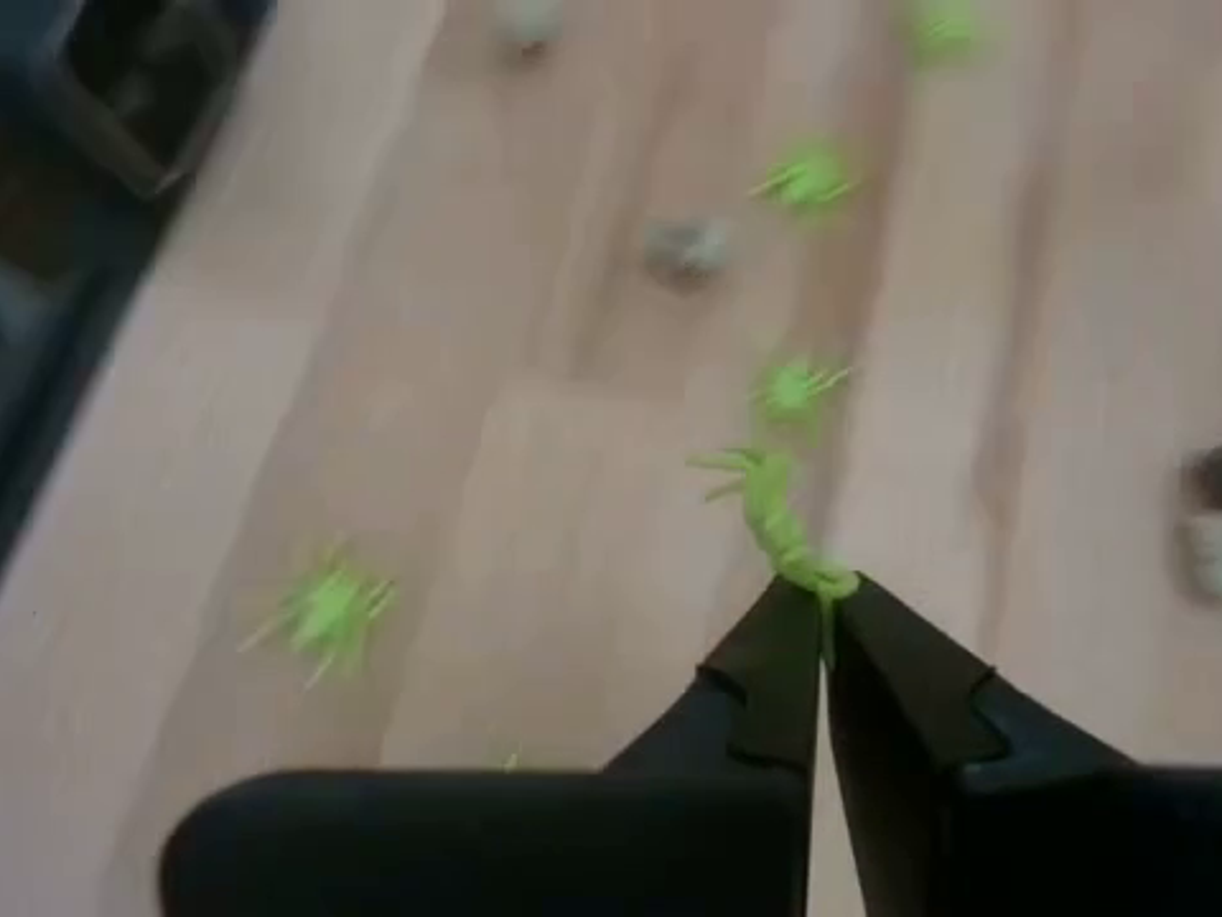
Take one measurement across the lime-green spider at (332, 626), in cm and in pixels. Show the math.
Physical size ≈ 2.2 cm
Endpoints: (285, 596), (364, 646)
Apparent size = √((364 - 285)² + (646 - 596)²) = 93 px
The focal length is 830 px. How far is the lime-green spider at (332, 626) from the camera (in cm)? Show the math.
Depth = focal length · physical size / apparent size = 830 · 2.2 / 93 = 19.6 cm
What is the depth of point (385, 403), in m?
0.208
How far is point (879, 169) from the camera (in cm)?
24.5
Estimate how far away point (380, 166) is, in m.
0.225
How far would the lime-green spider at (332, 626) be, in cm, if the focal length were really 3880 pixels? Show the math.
Depth = focal length · physical size / apparent size = 3880 · 2.2 / 93 = 91.8 cm
